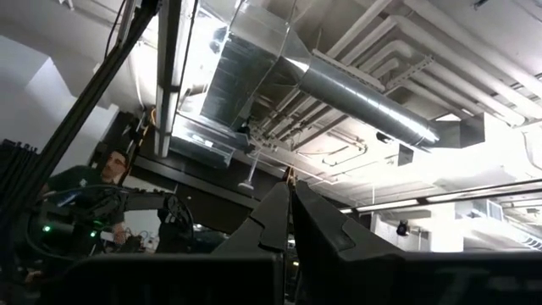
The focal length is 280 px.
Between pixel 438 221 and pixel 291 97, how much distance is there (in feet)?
10.180

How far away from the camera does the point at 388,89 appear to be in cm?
281.9

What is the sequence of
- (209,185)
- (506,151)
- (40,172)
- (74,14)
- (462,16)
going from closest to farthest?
(40,172), (462,16), (506,151), (74,14), (209,185)

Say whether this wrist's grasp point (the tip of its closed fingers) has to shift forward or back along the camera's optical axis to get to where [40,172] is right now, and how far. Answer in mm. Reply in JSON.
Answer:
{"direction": "forward", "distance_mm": 537}

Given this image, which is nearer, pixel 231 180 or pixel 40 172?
pixel 40 172

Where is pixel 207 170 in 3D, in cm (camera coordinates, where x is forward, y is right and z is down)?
(515.9, -114.8, 34.4)

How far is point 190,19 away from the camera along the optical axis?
6.088ft

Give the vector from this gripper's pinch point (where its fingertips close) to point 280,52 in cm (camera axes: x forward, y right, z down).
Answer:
(220.1, 8.5, -85.1)

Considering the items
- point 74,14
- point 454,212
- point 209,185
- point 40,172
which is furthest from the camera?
point 209,185

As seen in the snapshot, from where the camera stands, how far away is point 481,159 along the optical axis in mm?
2816

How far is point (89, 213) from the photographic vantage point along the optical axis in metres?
0.539

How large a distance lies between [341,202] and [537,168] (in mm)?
3048

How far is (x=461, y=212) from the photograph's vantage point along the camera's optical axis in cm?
390.3

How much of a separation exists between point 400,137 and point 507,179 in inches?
52.40

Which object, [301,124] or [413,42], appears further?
[301,124]

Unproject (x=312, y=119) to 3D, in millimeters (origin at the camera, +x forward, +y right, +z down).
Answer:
(3703, 572, -434)

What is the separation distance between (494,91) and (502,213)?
7.626ft

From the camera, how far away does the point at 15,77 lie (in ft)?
11.369

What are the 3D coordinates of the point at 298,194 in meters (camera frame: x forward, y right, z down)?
(0.092, 0.010, 0.014)

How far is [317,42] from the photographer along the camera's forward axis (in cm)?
264.4

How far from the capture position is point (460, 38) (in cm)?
214.3

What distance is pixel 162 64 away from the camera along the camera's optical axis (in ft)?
7.496

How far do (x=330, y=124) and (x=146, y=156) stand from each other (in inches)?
129.59

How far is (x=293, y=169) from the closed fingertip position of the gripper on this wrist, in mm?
4973

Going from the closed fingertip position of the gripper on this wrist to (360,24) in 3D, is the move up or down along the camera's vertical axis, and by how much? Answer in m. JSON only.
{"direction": "up", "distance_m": 1.081}

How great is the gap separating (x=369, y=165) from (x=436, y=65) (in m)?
1.874

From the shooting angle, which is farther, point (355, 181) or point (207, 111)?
point (355, 181)
